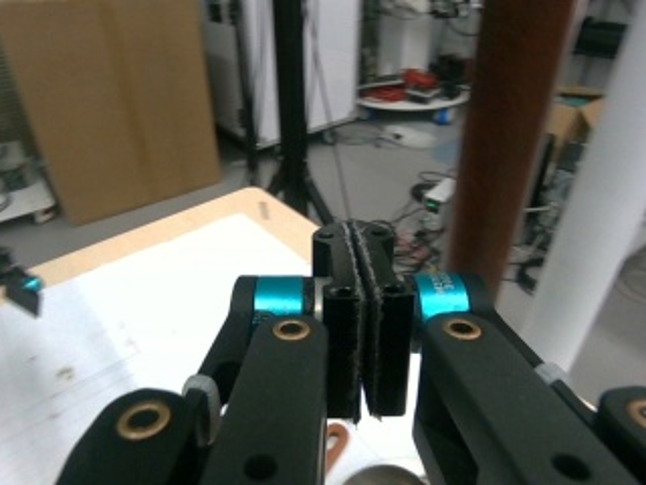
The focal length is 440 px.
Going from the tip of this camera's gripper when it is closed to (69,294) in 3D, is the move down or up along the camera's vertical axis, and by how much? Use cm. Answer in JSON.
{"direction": "down", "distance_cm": 6.4}

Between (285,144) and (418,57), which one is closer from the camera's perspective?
(285,144)

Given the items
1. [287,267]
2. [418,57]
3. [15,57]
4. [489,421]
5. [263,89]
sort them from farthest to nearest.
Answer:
[418,57]
[263,89]
[15,57]
[287,267]
[489,421]

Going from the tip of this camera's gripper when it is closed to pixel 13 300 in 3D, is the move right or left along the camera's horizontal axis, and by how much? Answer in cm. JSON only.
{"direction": "left", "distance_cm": 28.2}

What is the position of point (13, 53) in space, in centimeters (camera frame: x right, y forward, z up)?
(-111.2, 151.0, 67.8)

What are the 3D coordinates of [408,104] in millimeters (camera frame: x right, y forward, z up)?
(556, 2882, 902)

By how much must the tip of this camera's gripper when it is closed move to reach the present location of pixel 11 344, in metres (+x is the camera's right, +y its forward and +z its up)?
(-0.390, 0.409, -0.118)

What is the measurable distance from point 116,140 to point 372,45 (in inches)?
78.89

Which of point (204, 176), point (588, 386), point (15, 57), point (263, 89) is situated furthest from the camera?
point (204, 176)

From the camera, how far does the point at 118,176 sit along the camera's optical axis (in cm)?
192.6

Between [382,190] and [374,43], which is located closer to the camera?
[382,190]

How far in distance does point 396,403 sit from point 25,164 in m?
2.48

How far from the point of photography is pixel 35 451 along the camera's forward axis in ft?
1.34

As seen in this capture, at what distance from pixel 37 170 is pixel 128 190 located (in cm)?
61.2

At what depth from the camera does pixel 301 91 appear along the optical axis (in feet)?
4.88

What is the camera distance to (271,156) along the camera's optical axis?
2425mm

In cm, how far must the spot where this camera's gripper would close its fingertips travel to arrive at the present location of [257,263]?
54.9

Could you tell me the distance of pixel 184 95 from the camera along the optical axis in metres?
1.95

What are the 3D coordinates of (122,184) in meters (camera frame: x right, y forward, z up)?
(-0.916, 1.953, 0.263)

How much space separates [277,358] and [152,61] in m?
2.03

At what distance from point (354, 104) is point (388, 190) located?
807 mm

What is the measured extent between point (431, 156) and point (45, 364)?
234.9cm

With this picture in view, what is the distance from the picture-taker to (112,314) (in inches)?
22.22

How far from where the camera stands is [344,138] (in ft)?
9.18

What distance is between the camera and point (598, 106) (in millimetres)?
2398

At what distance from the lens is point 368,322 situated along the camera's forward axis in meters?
0.08

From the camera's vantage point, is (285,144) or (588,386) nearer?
(588,386)
